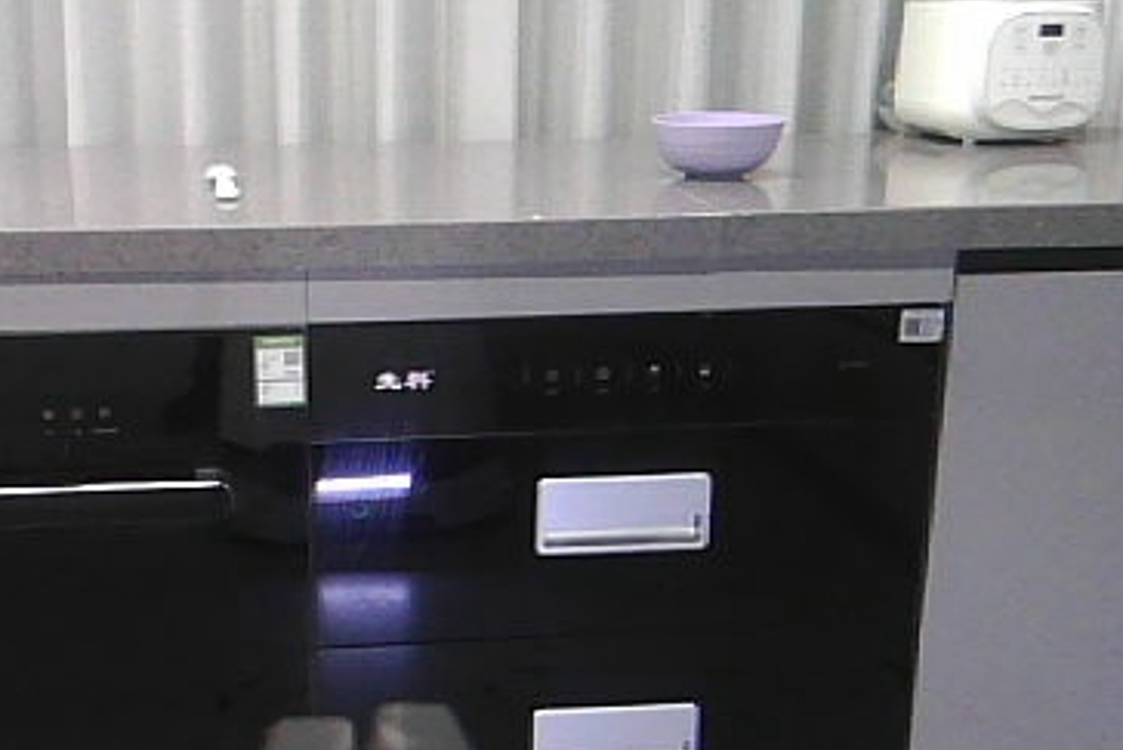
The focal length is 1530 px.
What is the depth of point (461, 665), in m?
1.446
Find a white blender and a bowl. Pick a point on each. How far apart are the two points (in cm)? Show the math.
White blender: at (998, 29), depth ≈ 172.5 cm
Bowl: at (704, 140), depth ≈ 149.9 cm
Gap in the image plane ≈ 41.3 cm
Depth gap = 172.5 − 149.9 = 22.6 cm
Distance = √(gap in the image plane² + depth gap²) = √(41.3² + 22.6²) = 47.1 cm
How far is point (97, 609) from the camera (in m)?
1.381
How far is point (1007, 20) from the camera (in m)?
1.723
